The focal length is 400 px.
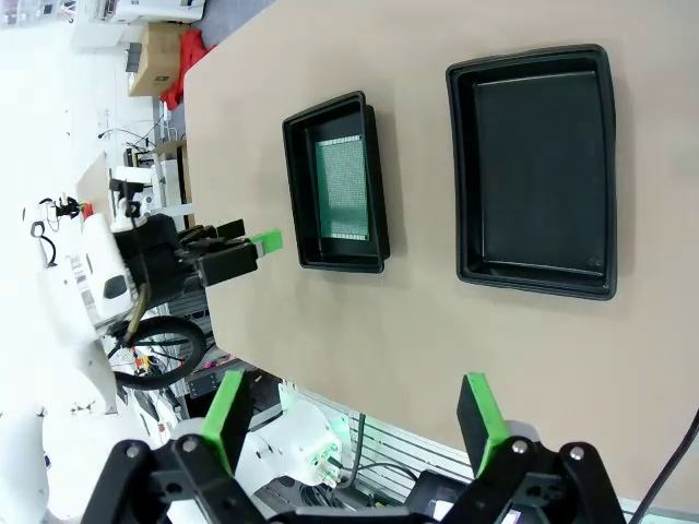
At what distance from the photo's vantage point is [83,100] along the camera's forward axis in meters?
2.396

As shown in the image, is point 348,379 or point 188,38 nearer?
point 348,379

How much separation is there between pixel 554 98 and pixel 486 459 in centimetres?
28.9

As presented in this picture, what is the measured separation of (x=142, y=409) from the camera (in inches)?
81.88

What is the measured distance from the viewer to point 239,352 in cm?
73.4

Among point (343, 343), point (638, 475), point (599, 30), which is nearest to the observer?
point (599, 30)

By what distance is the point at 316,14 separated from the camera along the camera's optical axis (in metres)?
0.421

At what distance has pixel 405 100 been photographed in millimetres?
368

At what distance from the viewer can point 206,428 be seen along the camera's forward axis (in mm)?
102

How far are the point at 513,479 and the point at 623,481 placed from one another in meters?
0.335

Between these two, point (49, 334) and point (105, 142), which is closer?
point (49, 334)

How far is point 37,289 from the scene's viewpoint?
27.4 cm

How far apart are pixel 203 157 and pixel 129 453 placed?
0.691m

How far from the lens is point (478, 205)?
33.3 centimetres

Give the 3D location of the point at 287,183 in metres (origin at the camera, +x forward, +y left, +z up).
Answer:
(0.526, 0.085, 0.121)

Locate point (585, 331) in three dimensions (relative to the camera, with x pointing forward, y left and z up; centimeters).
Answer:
(28.9, -20.2, -5.1)

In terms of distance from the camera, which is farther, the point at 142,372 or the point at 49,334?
the point at 142,372

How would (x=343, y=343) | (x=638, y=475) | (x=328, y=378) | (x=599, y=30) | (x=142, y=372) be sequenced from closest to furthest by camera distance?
(x=599, y=30) → (x=638, y=475) → (x=343, y=343) → (x=328, y=378) → (x=142, y=372)

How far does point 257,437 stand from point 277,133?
0.578m

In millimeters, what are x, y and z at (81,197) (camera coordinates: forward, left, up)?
(1895, 1580, 438)

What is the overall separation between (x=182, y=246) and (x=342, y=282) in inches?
7.85

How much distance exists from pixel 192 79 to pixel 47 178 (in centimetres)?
259.1

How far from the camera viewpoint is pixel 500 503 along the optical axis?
7.2 cm
